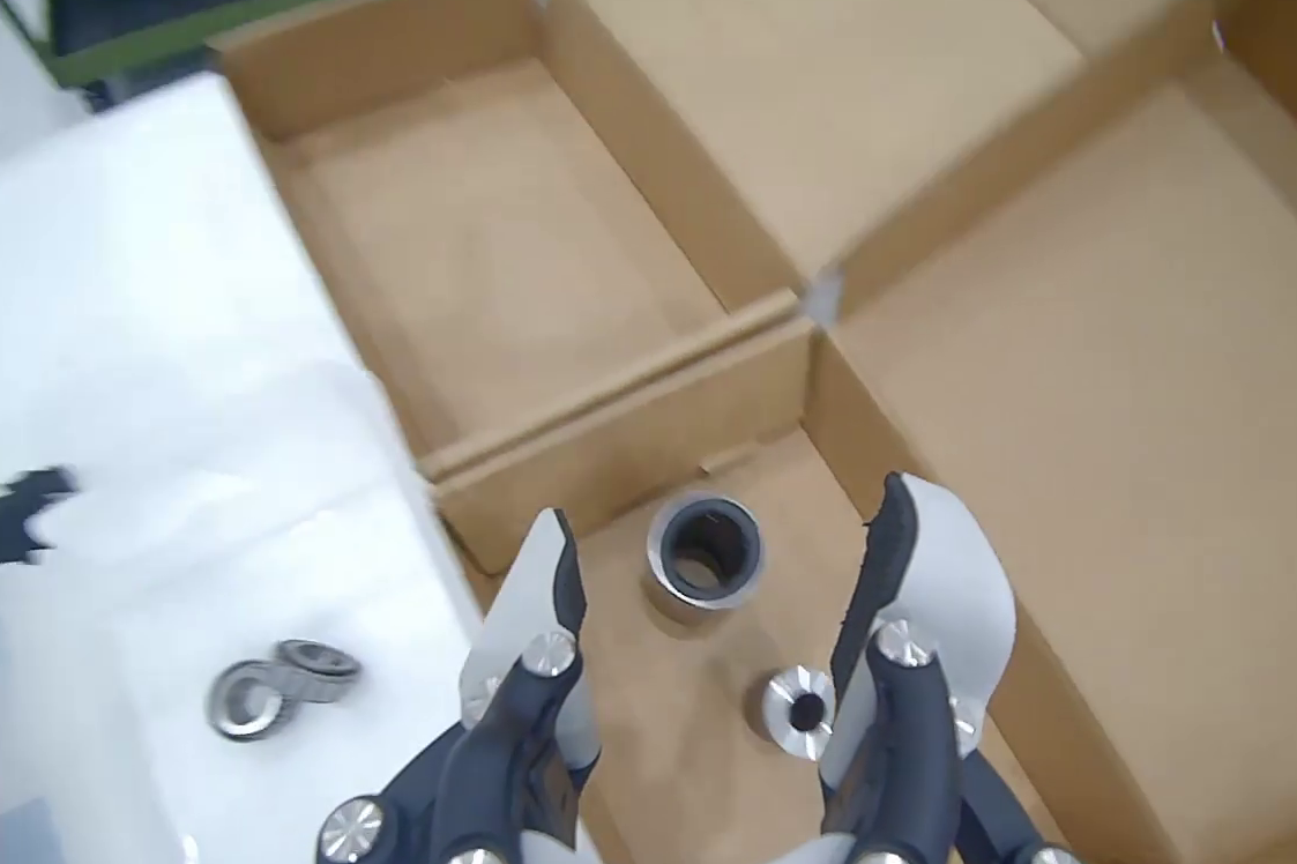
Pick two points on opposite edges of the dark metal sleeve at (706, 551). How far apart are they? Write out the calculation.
True size ~ 4.9 cm
Opposite edges: (646, 544), (761, 558)
Size in the image = sqrt((761 - 646)**2 + (558 - 544)**2) = 116 px
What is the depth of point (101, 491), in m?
0.278
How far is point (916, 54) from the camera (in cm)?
29.0
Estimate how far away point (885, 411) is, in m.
0.262
